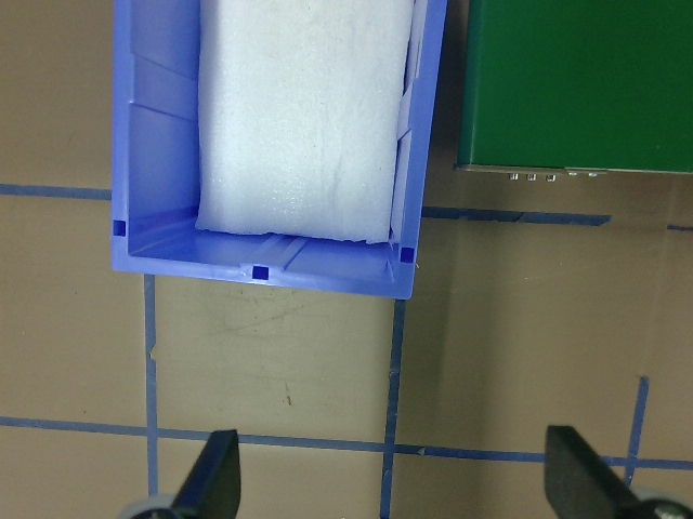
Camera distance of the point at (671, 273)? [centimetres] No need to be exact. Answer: 46 cm
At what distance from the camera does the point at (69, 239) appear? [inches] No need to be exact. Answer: 19 in
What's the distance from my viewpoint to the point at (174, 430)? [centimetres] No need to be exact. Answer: 51 cm
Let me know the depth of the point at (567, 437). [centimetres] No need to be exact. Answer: 13 cm
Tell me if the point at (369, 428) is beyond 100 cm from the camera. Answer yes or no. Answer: No
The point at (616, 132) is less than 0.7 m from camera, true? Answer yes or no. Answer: Yes
